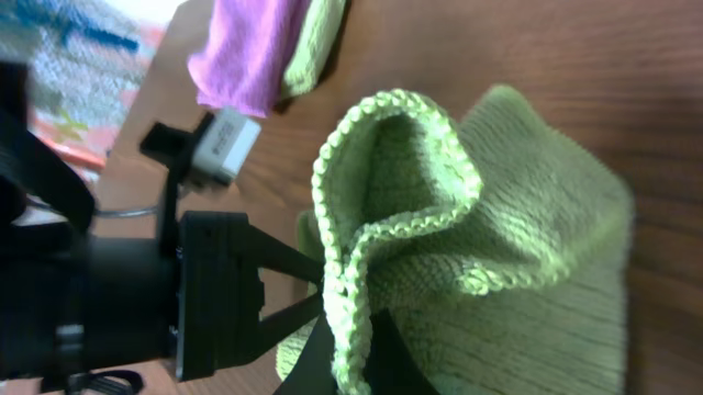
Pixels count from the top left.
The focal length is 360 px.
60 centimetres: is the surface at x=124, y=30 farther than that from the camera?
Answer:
Yes.
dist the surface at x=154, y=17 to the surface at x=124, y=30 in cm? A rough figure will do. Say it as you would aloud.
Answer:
Eight centimetres.
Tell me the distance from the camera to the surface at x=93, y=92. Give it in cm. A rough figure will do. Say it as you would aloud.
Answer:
Eighty-seven centimetres.
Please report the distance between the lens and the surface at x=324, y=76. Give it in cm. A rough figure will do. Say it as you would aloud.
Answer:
Thirty-one centimetres.
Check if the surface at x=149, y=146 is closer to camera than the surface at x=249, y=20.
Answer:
Yes.
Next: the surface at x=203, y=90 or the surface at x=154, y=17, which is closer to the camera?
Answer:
The surface at x=203, y=90.
